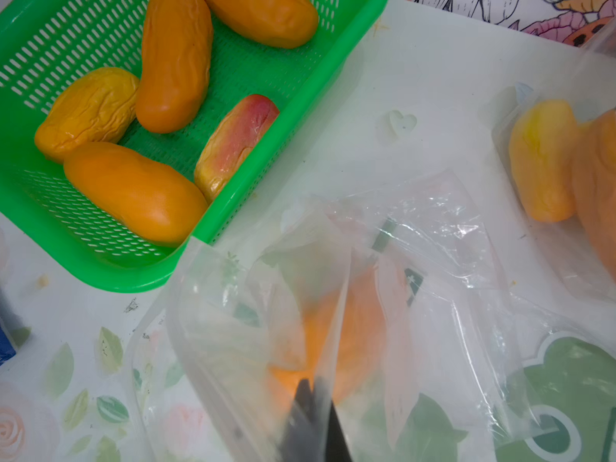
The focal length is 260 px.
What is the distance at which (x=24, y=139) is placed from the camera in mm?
256

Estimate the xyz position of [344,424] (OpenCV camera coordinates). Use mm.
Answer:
(34, 169, 234)

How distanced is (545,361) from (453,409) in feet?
0.348

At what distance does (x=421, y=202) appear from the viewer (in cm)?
28.9

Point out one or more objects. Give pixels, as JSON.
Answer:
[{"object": "clear zip-top bag", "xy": [428, 280]}]

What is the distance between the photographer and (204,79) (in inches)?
11.44

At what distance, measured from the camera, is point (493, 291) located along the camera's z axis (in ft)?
0.874

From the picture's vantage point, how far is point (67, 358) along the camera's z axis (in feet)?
0.835

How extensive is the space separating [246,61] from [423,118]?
22.5 cm

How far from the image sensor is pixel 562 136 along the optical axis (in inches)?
9.78

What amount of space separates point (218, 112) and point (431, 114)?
10.08 inches

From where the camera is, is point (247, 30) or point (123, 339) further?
point (247, 30)

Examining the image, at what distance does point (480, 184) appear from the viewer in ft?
0.974

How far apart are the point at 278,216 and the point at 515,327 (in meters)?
0.271

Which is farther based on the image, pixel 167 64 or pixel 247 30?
pixel 247 30

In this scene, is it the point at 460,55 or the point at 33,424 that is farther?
the point at 460,55

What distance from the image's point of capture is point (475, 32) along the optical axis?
342 millimetres

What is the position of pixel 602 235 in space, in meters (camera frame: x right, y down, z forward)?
(0.248, 0.003, 0.214)
